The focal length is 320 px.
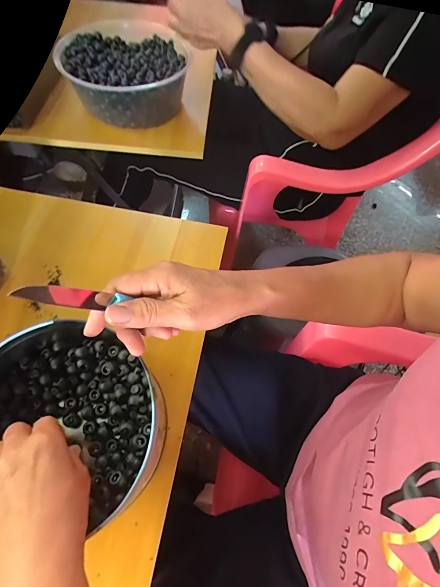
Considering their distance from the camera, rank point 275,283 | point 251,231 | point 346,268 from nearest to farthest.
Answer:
1. point 275,283
2. point 346,268
3. point 251,231

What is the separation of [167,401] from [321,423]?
8.32 inches

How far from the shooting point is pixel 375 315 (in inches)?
14.24

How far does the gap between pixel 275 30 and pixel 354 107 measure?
1.161ft

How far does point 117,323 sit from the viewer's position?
25.0 centimetres

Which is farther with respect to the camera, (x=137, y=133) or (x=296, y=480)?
(x=137, y=133)

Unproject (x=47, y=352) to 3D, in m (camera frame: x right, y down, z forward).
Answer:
(-0.198, 0.068, 0.362)

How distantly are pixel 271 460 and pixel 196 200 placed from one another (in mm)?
998

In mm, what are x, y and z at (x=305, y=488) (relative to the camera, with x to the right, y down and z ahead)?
(100, 228, 369)

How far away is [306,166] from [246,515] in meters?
0.63

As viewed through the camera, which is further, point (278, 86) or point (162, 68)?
point (162, 68)

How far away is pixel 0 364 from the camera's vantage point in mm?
341

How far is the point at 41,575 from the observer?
7.60 inches

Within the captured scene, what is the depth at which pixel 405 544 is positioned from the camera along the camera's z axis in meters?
0.19

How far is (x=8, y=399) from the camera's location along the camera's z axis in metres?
0.33

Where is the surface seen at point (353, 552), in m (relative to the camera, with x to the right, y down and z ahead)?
(0.096, 0.185, 0.226)

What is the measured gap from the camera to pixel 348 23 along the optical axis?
0.66 m

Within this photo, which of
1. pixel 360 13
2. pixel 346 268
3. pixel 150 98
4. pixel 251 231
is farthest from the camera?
pixel 251 231

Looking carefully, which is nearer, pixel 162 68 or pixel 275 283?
pixel 275 283

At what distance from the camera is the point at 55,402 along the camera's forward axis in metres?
0.35

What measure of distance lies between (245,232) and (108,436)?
3.152 feet

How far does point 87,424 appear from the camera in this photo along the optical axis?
33.8cm

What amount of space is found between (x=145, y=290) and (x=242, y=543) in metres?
0.36
